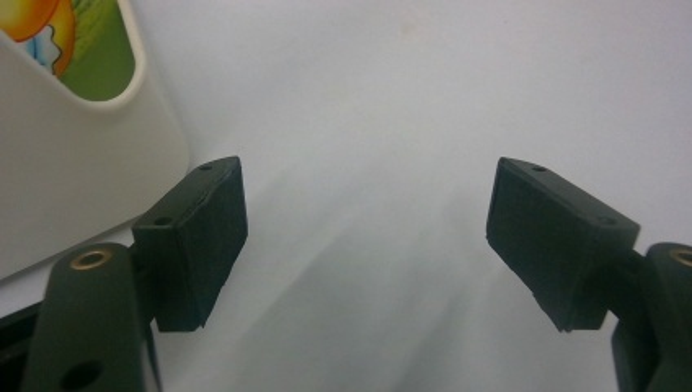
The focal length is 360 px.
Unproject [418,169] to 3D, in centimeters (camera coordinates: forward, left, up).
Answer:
(14.6, -3.0, 1.1)

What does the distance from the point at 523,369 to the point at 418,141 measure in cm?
9.2

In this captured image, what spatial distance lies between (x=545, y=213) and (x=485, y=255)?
0.046 meters

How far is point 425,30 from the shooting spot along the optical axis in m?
0.191

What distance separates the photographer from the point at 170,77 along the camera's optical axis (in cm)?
18.6

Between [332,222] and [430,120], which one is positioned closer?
[332,222]

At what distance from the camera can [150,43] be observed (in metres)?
0.202

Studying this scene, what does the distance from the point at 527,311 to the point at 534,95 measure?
10.0 cm

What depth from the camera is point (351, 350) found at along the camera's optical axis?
11.2 cm

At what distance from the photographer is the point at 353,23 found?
19.8cm

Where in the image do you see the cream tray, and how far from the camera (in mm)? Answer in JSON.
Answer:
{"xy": [74, 188], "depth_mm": 105}

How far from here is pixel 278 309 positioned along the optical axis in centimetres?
12.0

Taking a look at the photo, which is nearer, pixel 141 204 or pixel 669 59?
pixel 141 204

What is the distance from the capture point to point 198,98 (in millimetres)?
176

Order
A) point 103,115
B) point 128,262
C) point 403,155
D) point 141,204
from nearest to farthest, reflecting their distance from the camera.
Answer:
point 128,262 → point 103,115 → point 141,204 → point 403,155

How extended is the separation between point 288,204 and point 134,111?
6.1cm

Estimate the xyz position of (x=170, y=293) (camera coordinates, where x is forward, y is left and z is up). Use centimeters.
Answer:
(7.6, 3.8, -2.1)

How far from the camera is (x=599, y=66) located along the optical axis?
6.65 inches
